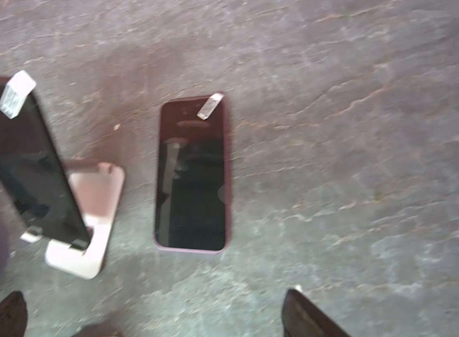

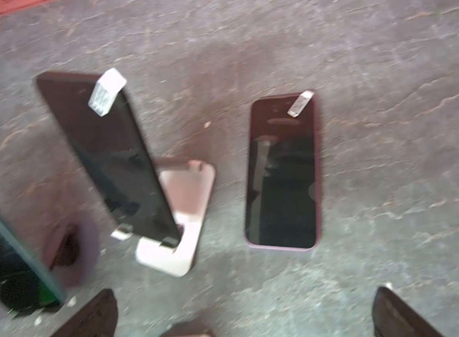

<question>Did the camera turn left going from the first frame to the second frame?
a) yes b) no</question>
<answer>a)</answer>
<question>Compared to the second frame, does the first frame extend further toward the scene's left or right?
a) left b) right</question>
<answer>b)</answer>
